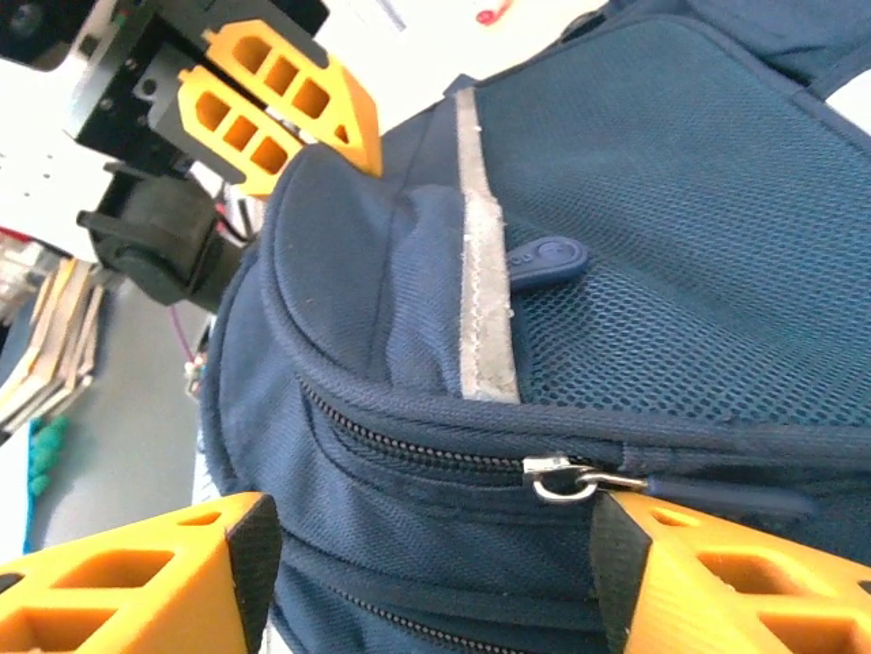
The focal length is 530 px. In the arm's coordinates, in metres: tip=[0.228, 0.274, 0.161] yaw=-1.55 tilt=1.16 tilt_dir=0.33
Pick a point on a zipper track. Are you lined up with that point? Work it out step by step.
Zipper track: pixel (437, 634)
Going straight down, the gripper lands at: (443, 528)
Error right in the image ≈ -0.012 m
Error up in the image ≈ -0.015 m
Image right, in the arm's axes = (cos(yaw), sin(yaw)) = (cos(-1.55), sin(-1.55)) = (0.021, -1.000)
Image up, in the arm's axes = (-sin(yaw), cos(yaw)) = (1.000, 0.021)
Move = error right × image right + error up × image up = -0.012 × (0.021, -1.000) + (-0.015) × (1.000, 0.021) = (-0.015, 0.012) m
Goal = tip + move = (0.228, 0.274) + (-0.015, 0.012) = (0.213, 0.286) m
Distance to move = √((-0.015)² + 0.012²) = 0.019 m
Lined up (within 0.02 m)? 0.019 < 0.02, so yes
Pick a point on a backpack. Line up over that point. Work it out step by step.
Backpack: pixel (596, 282)
Going straight down, the gripper lands at: (443, 528)
Error right in the image ≈ 0.033 m
Error up in the image ≈ 0.043 m
Image right, in the arm's axes = (cos(yaw), sin(yaw)) = (cos(-1.55), sin(-1.55)) = (0.021, -1.000)
Image up, in the arm's axes = (-sin(yaw), cos(yaw)) = (1.000, 0.021)
Move = error right × image right + error up × image up = 0.033 × (0.021, -1.000) + 0.043 × (1.000, 0.021) = (0.044, -0.032) m
Goal = tip + move = (0.228, 0.274) + (0.044, -0.032) = (0.272, 0.242) m
Distance to move = √(0.044² + (-0.032)²) = 0.054 m
Lined up already (within 0.02 m)? 0.054 ≥ 0.02, so no
